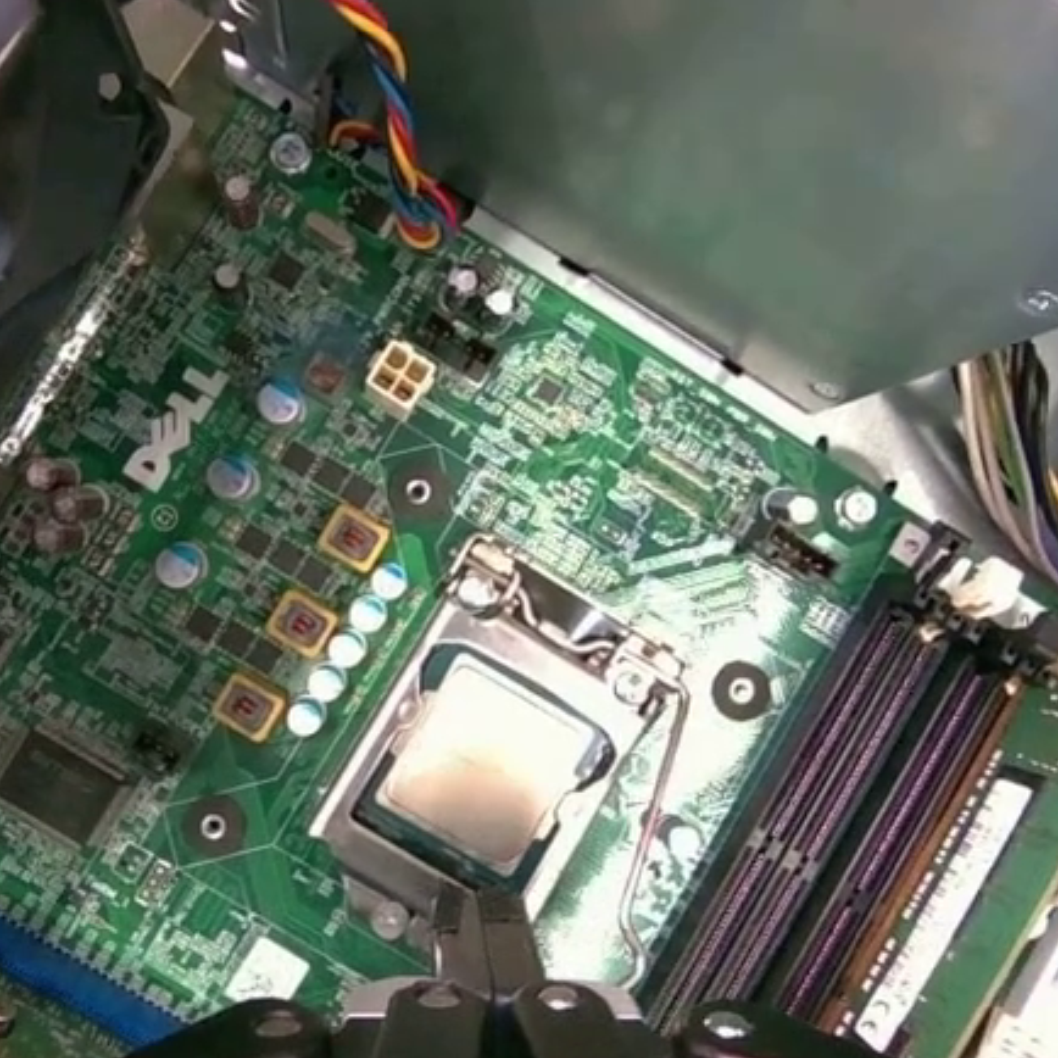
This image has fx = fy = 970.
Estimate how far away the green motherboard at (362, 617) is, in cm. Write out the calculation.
True size ≈ 16.1 cm
Edge pixels: (124, 985), (572, 294)
Apparent size = √((572 - 124)² + (985 - 294)²) = 824 px
Depth = focal length × true size / apparent size = 970 × 16.1 / 824 = 19.0 cm
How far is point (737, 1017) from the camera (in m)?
0.10
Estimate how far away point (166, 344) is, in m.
0.19
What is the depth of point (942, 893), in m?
0.18
